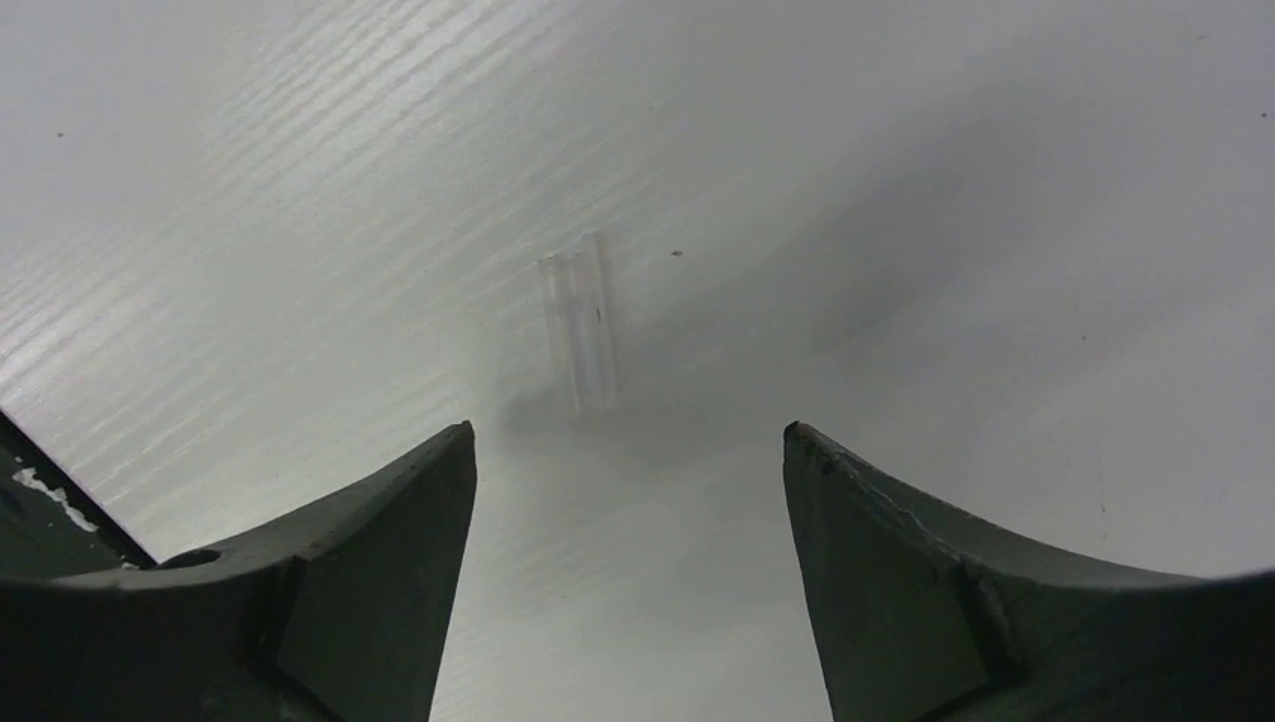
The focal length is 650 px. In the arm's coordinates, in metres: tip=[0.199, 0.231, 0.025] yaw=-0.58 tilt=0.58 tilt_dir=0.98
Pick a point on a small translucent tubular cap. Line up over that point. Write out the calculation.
Small translucent tubular cap: at (573, 289)
Spot straight below the gripper: (627, 405)
Offset right in the picture: about -0.014 m
Offset up in the picture: about 0.030 m
Picture right, in the arm's axes = (cos(yaw), sin(yaw)) = (cos(-0.58), sin(-0.58)) = (0.836, -0.548)
Picture up, in the arm's axes = (-sin(yaw), cos(yaw)) = (0.548, 0.836)
Move = offset right * picture right + offset up * picture up = -0.014 * (0.836, -0.548) + 0.030 * (0.548, 0.836) = (0.005, 0.033) m
Goal = tip + move = (0.199, 0.231) + (0.005, 0.033) = (0.204, 0.264) m
Distance to move = sqrt(0.005^2 + 0.033^2) = 0.033 m
Lined up already (within 0.02 m)? 0.033 >= 0.02, so no
